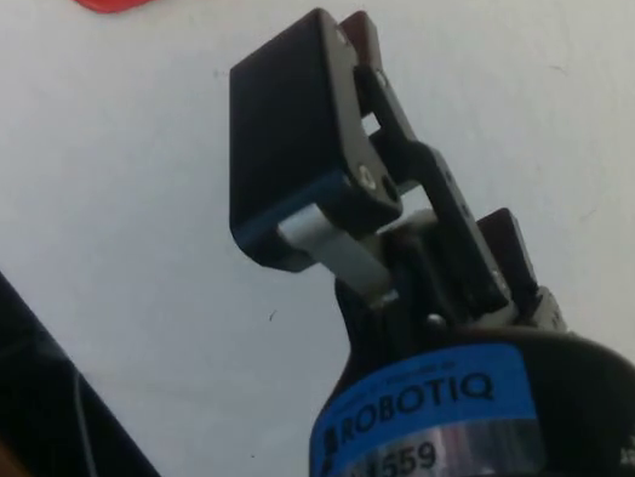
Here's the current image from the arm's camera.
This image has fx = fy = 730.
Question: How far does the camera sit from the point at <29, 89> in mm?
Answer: approx. 599 millimetres

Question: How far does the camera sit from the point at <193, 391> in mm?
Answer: approx. 783 millimetres

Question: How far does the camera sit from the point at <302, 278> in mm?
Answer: approx. 677 millimetres

